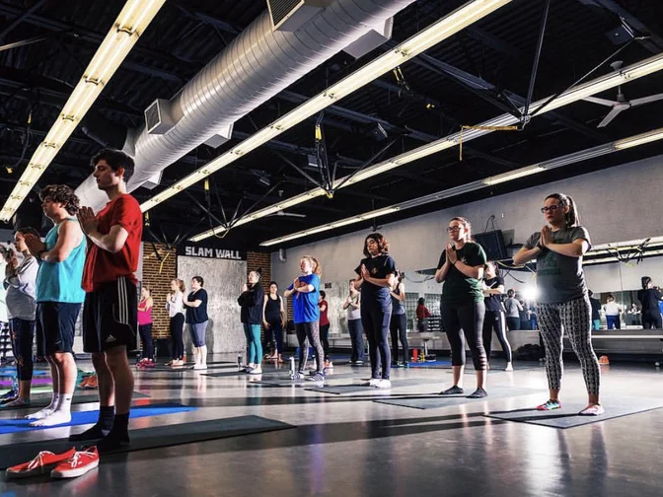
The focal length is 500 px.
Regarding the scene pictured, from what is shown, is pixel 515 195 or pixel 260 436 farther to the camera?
pixel 515 195

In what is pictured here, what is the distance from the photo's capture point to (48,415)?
321 centimetres

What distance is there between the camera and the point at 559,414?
3.28m

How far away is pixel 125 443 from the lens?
8.16 ft

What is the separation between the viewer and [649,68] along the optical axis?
5.26 metres

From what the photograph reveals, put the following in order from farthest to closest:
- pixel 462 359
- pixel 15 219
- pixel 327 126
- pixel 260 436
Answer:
pixel 15 219 → pixel 327 126 → pixel 462 359 → pixel 260 436

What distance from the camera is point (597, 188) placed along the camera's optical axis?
352 inches

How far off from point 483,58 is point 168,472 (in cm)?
610

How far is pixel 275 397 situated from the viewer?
14.4 feet

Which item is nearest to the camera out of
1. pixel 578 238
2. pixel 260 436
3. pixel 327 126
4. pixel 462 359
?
pixel 260 436

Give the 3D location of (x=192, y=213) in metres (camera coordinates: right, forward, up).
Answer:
(-3.68, 13.31, 0.93)

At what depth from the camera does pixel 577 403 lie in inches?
149

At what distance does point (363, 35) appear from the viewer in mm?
4031

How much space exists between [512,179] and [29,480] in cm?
972

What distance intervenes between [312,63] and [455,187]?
6185 mm

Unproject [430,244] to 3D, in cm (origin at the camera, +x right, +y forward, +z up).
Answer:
(229, 1174, 10)

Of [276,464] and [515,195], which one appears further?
[515,195]

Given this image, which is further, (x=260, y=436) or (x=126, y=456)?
(x=260, y=436)

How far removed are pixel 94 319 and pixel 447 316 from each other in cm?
288

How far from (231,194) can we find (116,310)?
31.0ft

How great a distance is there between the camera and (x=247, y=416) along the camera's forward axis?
339 cm

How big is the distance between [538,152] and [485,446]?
741cm

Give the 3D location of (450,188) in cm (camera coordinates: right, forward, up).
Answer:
(237, 1012, 119)
